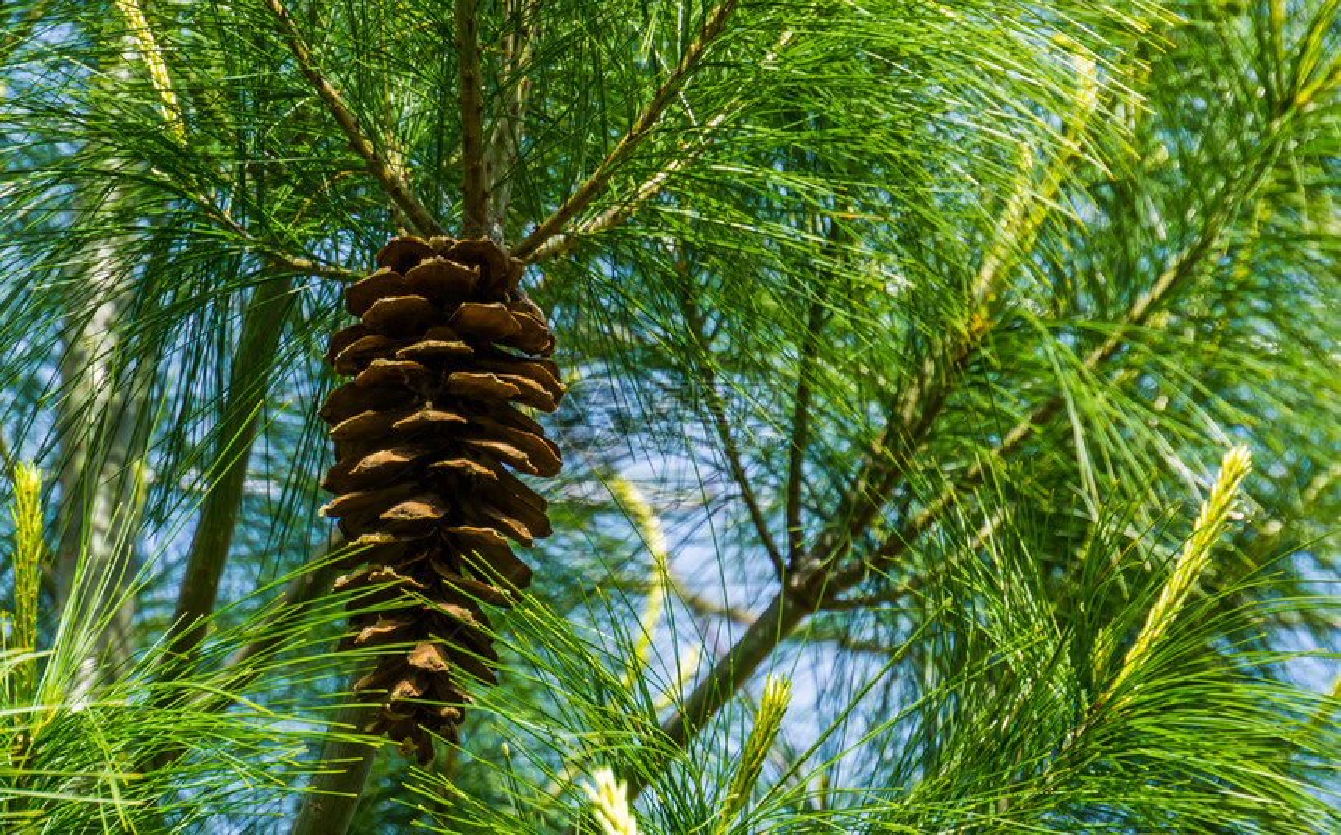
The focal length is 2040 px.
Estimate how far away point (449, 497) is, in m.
0.684
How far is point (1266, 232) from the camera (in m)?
0.940
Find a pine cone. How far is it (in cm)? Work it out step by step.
Pixel: (437, 466)
Opposite edges: (423, 761), (451, 242)
Size in the image = sqrt((451 - 423)^2 + (761 - 242)^2) = 520 px
Actual size ≈ 17.5 cm
Depth = focal length * actual size / size in the image = 2040 * 17.5 / 520 = 68.7 cm
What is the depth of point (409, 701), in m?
0.647
